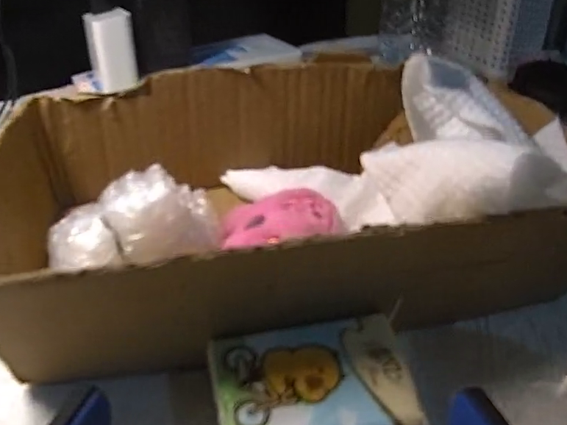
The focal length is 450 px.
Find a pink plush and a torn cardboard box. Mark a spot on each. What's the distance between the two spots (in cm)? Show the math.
Pink plush: pixel (297, 212), depth ≈ 17.8 cm
Torn cardboard box: pixel (56, 325), depth ≈ 12.6 cm
Gap in the image plane ≈ 8.5 cm
Depth gap = 17.8 - 12.6 = 5.2 cm
Total distance = sqrt(gap in the image plane^2 + depth gap^2) = sqrt(8.5^2 + 5.2^2) = 10.0 cm
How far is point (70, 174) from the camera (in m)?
0.217
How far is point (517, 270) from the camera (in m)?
0.162
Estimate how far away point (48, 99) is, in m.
0.189
